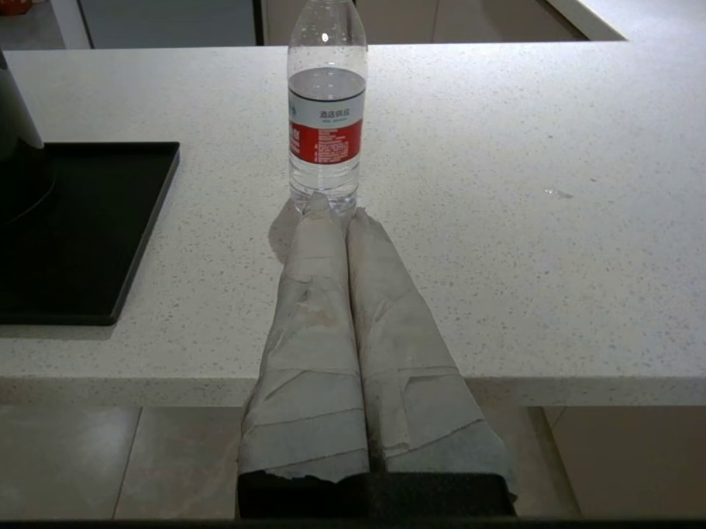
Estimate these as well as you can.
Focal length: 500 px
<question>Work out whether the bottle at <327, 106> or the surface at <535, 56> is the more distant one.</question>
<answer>the surface at <535, 56></answer>
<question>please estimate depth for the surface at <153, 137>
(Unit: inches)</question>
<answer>21.9 in</answer>
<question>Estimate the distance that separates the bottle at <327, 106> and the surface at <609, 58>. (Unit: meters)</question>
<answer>0.556 m</answer>
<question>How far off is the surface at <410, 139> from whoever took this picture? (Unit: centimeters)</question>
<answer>57.2 cm</answer>
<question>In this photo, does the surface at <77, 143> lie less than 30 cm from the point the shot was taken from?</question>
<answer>no</answer>
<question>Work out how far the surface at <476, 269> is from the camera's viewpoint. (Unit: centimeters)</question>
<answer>43.0 cm</answer>
